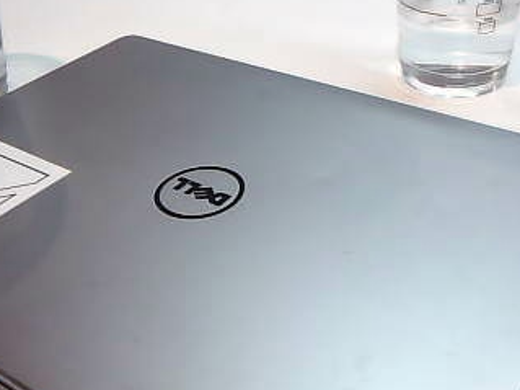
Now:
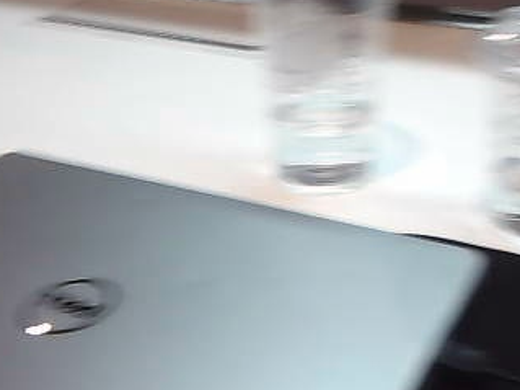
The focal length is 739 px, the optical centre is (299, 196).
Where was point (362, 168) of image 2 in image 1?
[500, 72]
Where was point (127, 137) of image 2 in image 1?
[242, 28]
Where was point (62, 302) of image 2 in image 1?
[190, 187]
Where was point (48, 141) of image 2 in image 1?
[162, 28]
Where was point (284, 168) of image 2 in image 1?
[411, 68]
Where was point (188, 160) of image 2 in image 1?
[306, 55]
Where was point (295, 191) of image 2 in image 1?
[425, 93]
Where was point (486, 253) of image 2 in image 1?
out of view
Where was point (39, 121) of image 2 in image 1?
[152, 8]
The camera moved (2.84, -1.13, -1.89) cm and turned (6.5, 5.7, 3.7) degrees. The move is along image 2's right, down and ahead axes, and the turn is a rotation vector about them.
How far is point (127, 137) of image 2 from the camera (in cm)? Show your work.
Match in image 1: (242, 28)
Lens distortion: small
With the camera's turn undone = (242, 28) rotated by (-6.5, -5.7, -3.7) degrees = (161, 119)
Disparity in x = 161 - 127 = 34 px
Pixels from centre = 161 - 299 = -138 px
Depth = (focal length * move right - pixels from centre * move ahead) / disparity = (739 * 2.84 - (-138) * (-1.89)) / 34 = (2098.76 - 260.82) / 34 = 1837.94 / 34 = 54.1 cm
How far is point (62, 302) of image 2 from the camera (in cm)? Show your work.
Match in image 1: (190, 187)
Lens distortion: small
With the camera's turn undone = (190, 187) rotated by (-6.5, -5.7, -3.7) degrees = (115, 281)
Disparity in x = 115 - 62 = 53 px
Pixels from centre = 115 - 299 = -184 px
Depth = (focal length * move right - pixels from centre * move ahead) / disparity = (739 * 2.84 - (-184) * (-1.89)) / 53 = (2098.76 - 347.76) / 53 = 1751 / 53 = 33.0 cm
